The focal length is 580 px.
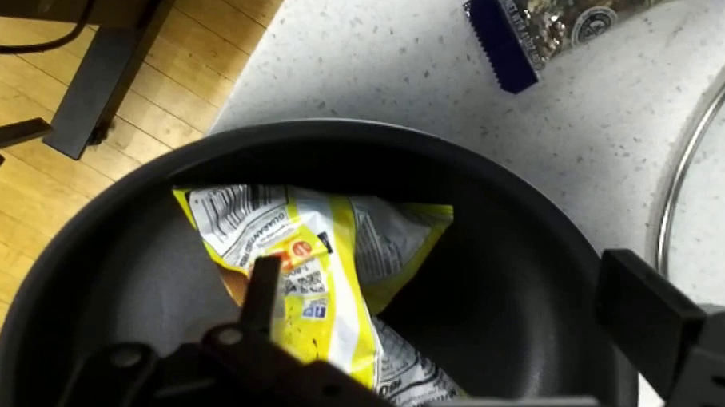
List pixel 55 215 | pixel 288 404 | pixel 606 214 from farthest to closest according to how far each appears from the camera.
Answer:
pixel 55 215, pixel 606 214, pixel 288 404

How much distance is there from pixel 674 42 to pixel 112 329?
0.302m

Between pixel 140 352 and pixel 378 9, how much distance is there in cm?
20.2

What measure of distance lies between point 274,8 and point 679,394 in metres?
1.082

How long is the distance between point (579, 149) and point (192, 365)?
23.5 cm

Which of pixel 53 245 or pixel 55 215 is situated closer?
pixel 53 245

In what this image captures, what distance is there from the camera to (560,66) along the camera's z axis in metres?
0.280

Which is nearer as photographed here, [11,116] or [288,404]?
[288,404]

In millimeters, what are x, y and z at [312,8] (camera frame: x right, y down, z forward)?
(-22, -87, 261)

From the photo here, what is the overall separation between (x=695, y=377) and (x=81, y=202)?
1.206 metres

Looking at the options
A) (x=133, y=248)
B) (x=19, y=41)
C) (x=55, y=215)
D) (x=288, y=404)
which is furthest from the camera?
(x=55, y=215)

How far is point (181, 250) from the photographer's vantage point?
0.279 meters

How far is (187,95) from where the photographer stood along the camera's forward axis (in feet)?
3.605

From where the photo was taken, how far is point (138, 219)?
0.852 feet

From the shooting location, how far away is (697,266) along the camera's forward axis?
31.6cm

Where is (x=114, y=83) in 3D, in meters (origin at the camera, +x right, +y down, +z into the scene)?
(-0.441, -0.214, 1.019)

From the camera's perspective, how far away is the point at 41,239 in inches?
45.04

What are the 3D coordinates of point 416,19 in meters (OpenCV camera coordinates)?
(0.024, -0.084, 0.267)

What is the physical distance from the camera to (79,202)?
1132 millimetres

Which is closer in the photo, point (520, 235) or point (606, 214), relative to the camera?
point (520, 235)

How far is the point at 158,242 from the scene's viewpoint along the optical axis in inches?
10.76

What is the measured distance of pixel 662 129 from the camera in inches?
11.55

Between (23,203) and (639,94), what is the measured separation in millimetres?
1160
